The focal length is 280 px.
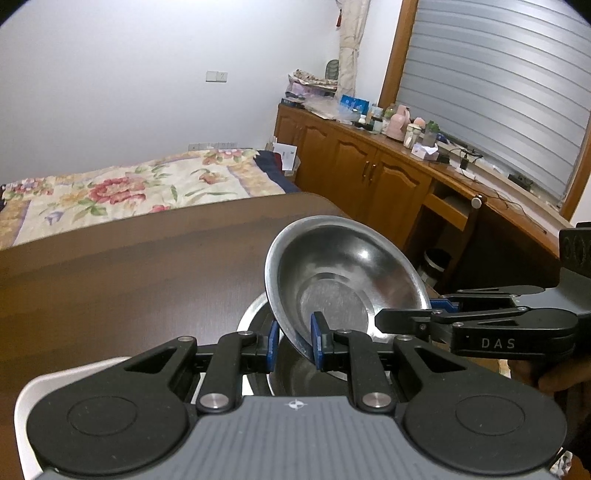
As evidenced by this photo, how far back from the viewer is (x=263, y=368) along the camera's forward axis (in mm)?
99

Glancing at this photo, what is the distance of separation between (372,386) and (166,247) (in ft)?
1.100

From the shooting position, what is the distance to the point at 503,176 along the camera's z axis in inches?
46.22

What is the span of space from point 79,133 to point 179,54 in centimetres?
92.5

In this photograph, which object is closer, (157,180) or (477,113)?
(157,180)

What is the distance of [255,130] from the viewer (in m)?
2.171

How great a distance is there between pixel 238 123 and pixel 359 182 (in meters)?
1.196

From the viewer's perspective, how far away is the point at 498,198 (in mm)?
1142

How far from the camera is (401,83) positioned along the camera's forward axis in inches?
64.02

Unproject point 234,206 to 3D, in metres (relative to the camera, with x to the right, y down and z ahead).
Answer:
(-0.109, -0.084, 0.451)

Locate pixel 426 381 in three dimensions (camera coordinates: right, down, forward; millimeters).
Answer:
(35, 34, 65)

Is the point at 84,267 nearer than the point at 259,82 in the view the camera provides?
Yes

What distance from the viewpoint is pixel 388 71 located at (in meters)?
1.599

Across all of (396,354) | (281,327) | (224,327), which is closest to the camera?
(396,354)

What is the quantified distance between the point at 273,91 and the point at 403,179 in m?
1.438

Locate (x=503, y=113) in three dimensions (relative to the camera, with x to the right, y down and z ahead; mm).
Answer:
(1193, -835, 1103)

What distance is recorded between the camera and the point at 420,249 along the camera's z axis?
1.504 m

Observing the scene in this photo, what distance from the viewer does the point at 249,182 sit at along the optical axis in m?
1.186

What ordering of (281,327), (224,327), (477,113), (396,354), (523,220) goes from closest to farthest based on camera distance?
(396,354), (281,327), (224,327), (523,220), (477,113)

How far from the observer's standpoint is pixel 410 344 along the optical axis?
91 mm

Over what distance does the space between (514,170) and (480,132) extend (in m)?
0.315

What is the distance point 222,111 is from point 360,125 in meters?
1.096

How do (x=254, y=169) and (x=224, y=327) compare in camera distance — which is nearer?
(x=224, y=327)
